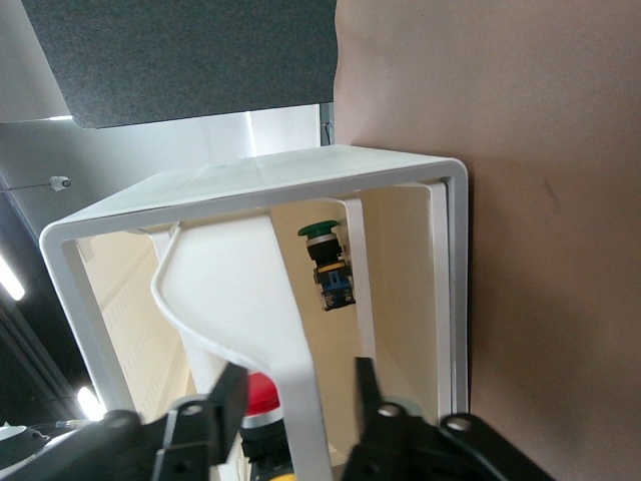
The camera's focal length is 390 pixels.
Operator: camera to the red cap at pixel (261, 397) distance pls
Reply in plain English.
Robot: The depth of the red cap at pixel (261, 397) is 17.7 cm.
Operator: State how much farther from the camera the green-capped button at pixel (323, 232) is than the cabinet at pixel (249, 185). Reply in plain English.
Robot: Along the depth axis, the green-capped button at pixel (323, 232) lies beyond the cabinet at pixel (249, 185) by 6.8 cm.
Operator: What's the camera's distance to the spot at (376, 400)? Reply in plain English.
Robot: The spot at (376, 400) sits 12.5 cm from the camera.
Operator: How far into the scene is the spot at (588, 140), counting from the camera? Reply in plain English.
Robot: The camera sees the spot at (588, 140) at a depth of 18.3 cm.
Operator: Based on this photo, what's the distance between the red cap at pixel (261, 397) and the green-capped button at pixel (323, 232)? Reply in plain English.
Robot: The actual distance between the red cap at pixel (261, 397) and the green-capped button at pixel (323, 232) is close to 18.7 cm.
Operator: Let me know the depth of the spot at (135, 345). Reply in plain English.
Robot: The distance from the camera to the spot at (135, 345) is 33.4 cm.
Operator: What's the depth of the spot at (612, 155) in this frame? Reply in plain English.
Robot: Measured from the camera, the spot at (612, 155) is 17.1 cm away.
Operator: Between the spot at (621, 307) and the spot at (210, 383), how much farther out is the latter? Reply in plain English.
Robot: Relative to the camera, the spot at (210, 383) is deeper than the spot at (621, 307) by 11.1 cm.
